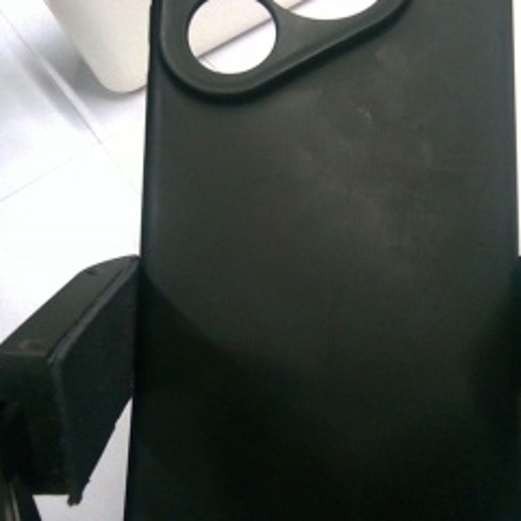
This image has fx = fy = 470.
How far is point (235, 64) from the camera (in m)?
0.320
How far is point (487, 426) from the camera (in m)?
0.082
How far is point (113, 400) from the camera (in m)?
0.078
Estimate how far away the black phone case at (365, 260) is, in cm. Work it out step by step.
Real size ~ 6.8 cm
Endpoints: (142, 260), (517, 260)
Size in pixels = 517 - 142 = 375 px
Depth = focal length * real size / size in pixels = 470 * 6.8 / 375 = 8.5 cm
